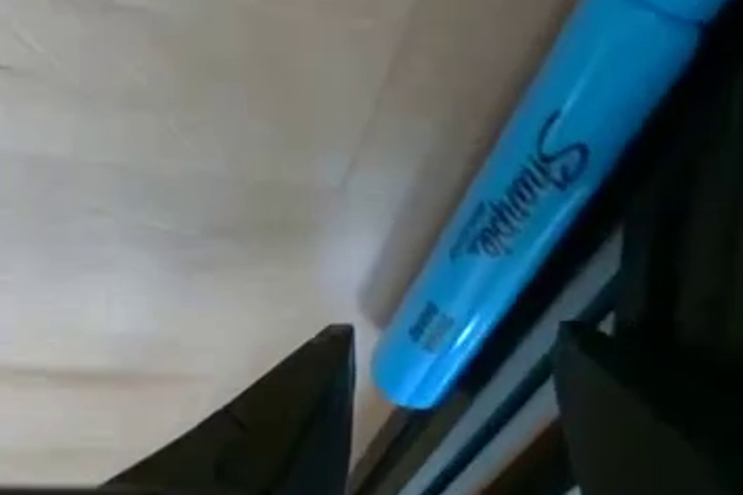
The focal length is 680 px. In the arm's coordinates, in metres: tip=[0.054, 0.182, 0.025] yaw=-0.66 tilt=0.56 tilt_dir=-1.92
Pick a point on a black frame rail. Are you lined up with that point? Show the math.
Black frame rail: pixel (697, 250)
Spot straight below the gripper: (399, 168)
Gap right in the image: about 0.041 m
Gap up in the image: about 0.011 m (measured in the arm's xy plane; from this camera angle, the point appears below the landing spot)
Image right, in the arm's axes = (cos(yaw), sin(yaw)) = (cos(-0.66), sin(-0.66)) = (0.790, -0.613)
Image up, in the arm's axes = (-sin(yaw), cos(yaw)) = (0.613, 0.790)
Move = gap right * image right + gap up * image up = 0.041 * (0.790, -0.613) + 0.011 * (0.613, 0.790) = (0.039, -0.016) m
New position = tip + move = (0.054, 0.182) + (0.039, -0.016) = (0.093, 0.166) m
Distance to move = sqrt(0.039^2 + (-0.016)^2) = 0.042 m
Lined up (within 0.02 m)? 0.042 >= 0.02, so no
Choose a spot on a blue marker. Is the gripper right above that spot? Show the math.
Blue marker: pixel (553, 185)
Spot straight below the gripper: (399, 168)
Gap right in the image: about 0.024 m
Gap up in the image: about 0.010 m (measured in the arm's xy plane; from this camera angle, the point appears below the landing spot)
Image right, in the arm's axes = (cos(yaw), sin(yaw)) = (cos(-0.66), sin(-0.66)) = (0.790, -0.613)
Image up, in the arm's axes = (-sin(yaw), cos(yaw)) = (0.613, 0.790)
Move = gap right * image right + gap up * image up = 0.024 * (0.790, -0.613) + 0.010 * (0.613, 0.790) = (0.025, -0.007) m
New position = tip + move = (0.054, 0.182) + (0.025, -0.007) = (0.079, 0.175) m
Distance to move = sqrt(0.025^2 + (-0.007)^2) = 0.026 m
Lined up (within 0.02 m)? 0.026 >= 0.02, so no
